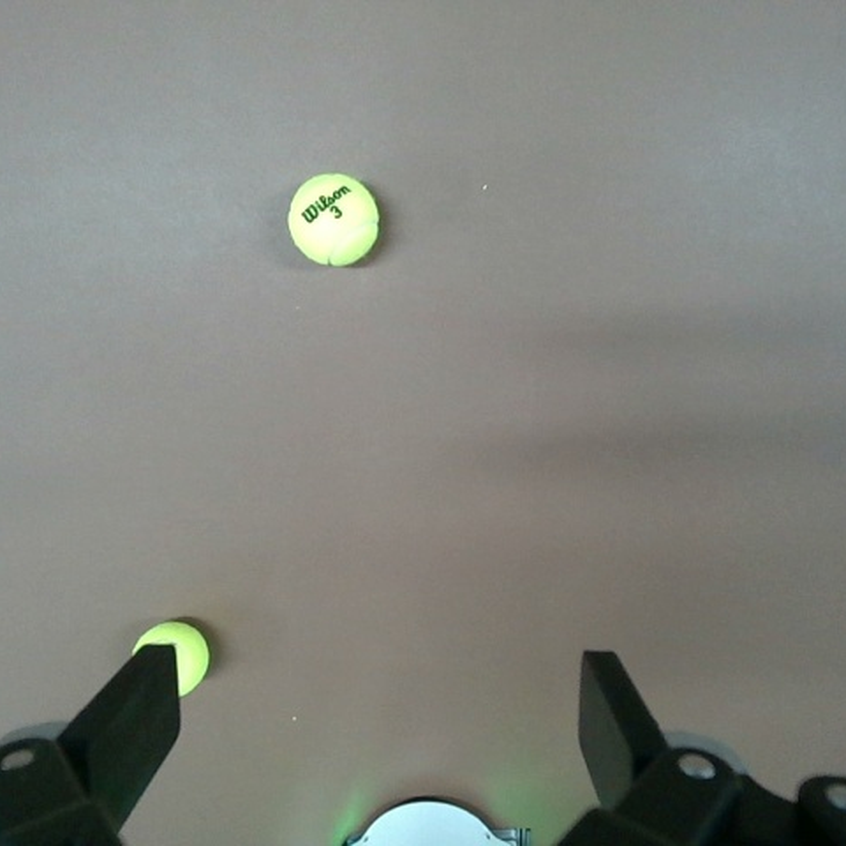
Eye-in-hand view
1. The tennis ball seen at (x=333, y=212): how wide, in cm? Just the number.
6.7
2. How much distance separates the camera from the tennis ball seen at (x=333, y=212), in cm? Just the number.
50.0
